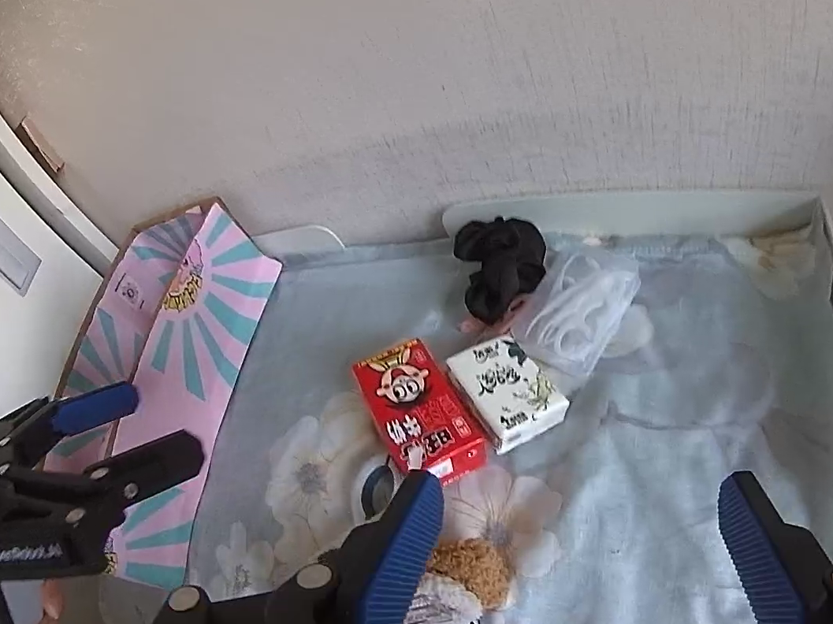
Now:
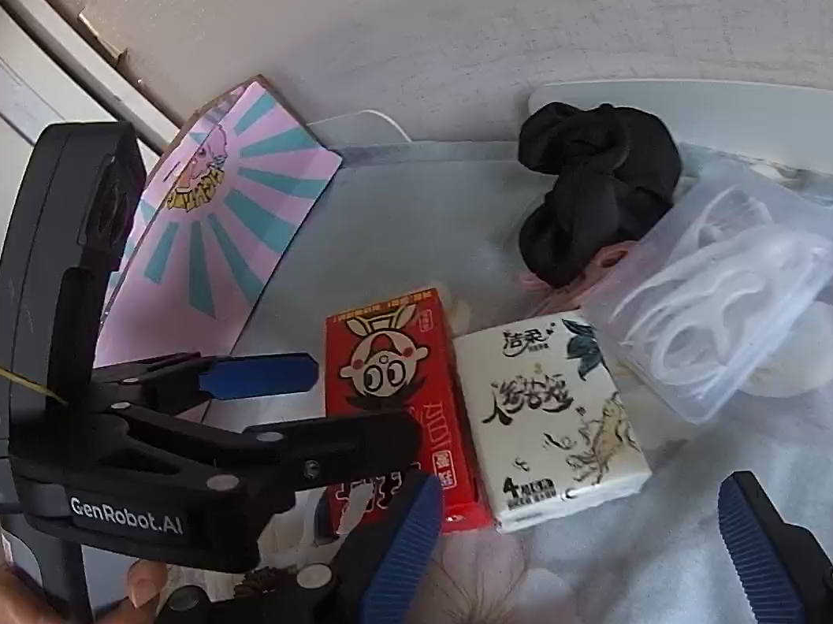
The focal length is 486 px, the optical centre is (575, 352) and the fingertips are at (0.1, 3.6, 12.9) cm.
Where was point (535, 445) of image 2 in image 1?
[509, 399]
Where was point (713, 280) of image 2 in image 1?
[576, 304]
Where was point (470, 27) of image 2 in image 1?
[403, 169]
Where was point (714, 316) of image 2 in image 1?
[580, 322]
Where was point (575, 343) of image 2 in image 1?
[511, 350]
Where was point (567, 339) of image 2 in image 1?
[507, 349]
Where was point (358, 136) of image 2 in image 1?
[298, 246]
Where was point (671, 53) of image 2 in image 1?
[532, 180]
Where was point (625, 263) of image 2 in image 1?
[525, 306]
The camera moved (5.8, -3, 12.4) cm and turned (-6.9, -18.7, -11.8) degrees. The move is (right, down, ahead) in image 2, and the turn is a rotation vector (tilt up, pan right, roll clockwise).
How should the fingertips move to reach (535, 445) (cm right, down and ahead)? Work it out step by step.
Same point in image 1: (509, 399)
Lens distortion: small
Corrected for the turn = (509, 399) rotated by (6.9, 18.7, 11.8) degrees = (666, 342)
Disparity in x = 666 − 535 = 131 px
Pixels from centre = 666 − 575 = 91 px
Depth = (focal length × move right − pixels from centre × move ahead) / disparity = (486 × 5.8 − 91 × 12.4) / 131 = (2818.8 − 1128.4) / 131 = 1690.4 / 131 = 12.9 cm
Right of the camera = (x − centre x) × depth / focal length = (535 − 575) × 12.9 / 486 = -1.1 cm
Down from the camera = (y − centre y) × depth / focal length = (445 − 352) × 12.9 / 486 = 2.5 cm
Offset = (right, down, depth) − fingertips = (-1.1, 2.5, 12.9) − (0.1, 3.6, 12.9) = (-1.2, -1.1, 0.0) cm
Between the fingers? maybe
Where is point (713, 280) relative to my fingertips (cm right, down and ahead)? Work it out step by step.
Same point in image 1: (576, 304)
Lens distortion: too large to triangulate
Depth ≈ 14.8 cm
Right of the camera ≈ 4.4 cm
Down from the camera ≈ -2.3 cm
Offset = (right, down, depth) − fingertips = (4.4, -2.3, 14.8) − (0.1, 3.6, 12.9) = (4.3, -5.9, 1.9) cm
Between the fingers? no
